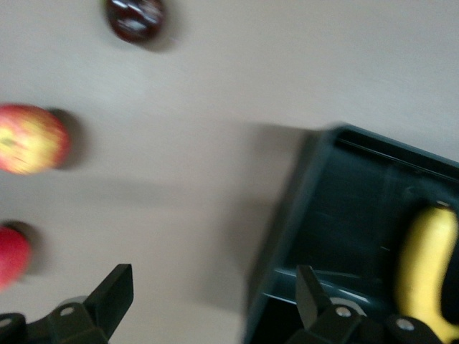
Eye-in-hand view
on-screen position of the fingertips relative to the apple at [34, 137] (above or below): below
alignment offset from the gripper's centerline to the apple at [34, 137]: left 7.2 inches / up 3.5 inches
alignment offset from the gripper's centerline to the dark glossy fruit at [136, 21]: left 3.0 inches / up 7.7 inches
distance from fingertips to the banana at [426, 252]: 10.8 inches
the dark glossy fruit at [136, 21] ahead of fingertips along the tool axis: 4.2 inches
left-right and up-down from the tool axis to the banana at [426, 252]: right 9.1 inches / down 1.5 inches
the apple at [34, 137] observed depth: 10.5 inches
